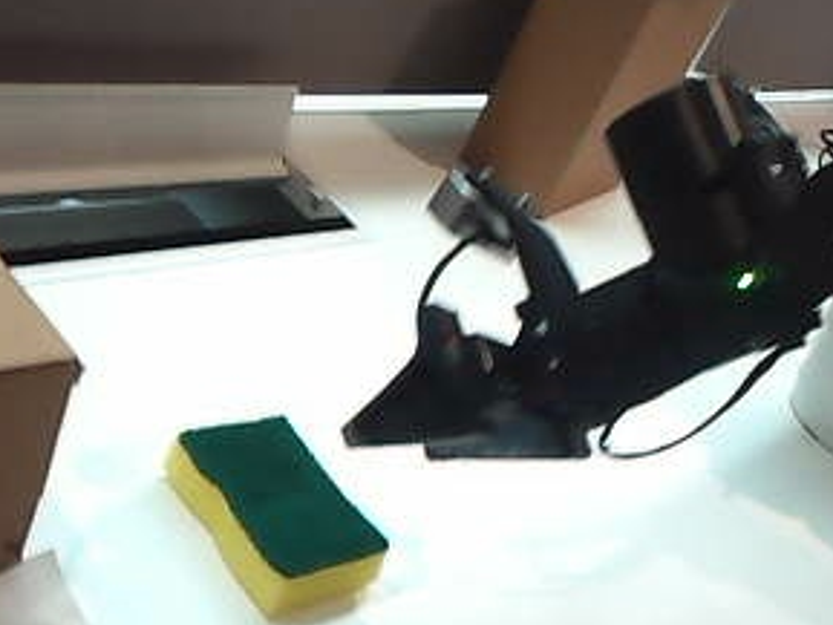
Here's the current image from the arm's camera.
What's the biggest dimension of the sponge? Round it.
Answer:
11cm
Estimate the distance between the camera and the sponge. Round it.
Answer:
64cm
